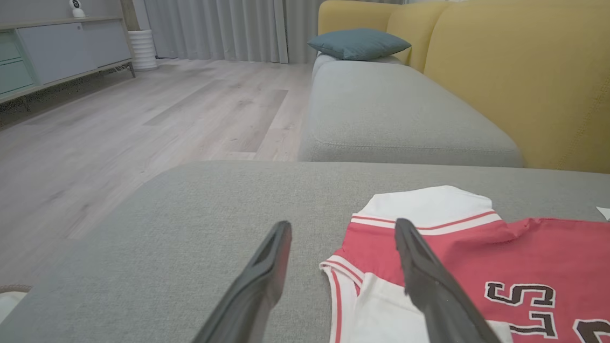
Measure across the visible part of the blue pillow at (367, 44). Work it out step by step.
Real size ≈ 64.3 cm
Edges: (308, 44), (410, 44)
Size in the image = 410 - 308 = 102 px
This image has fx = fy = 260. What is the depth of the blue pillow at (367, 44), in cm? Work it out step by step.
Distance = focal length · real size / size in the image = 260 · 64.3 / 102 = 163.9 cm
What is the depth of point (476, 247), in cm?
27.1
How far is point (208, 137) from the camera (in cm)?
138.0
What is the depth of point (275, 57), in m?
3.313
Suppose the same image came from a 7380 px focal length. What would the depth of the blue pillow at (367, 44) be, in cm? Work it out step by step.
Distance = focal length · real size / size in the image = 7380 · 64.3 / 102 = 4652.3 cm
